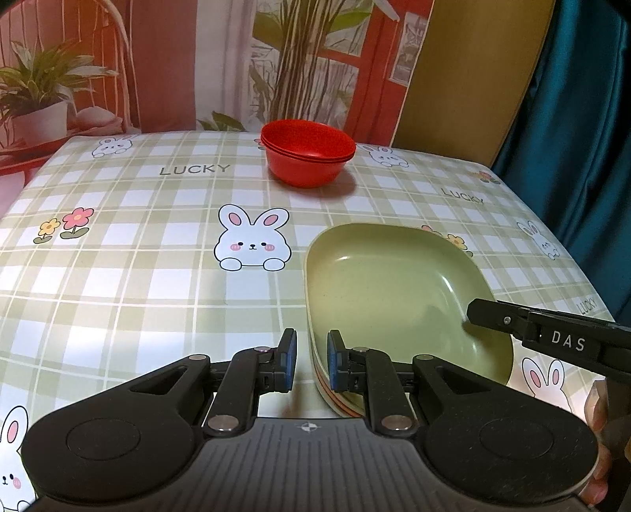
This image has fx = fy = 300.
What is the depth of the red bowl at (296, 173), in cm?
34.4
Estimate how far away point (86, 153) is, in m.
0.34
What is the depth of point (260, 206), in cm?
30.6
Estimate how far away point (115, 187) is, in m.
0.29
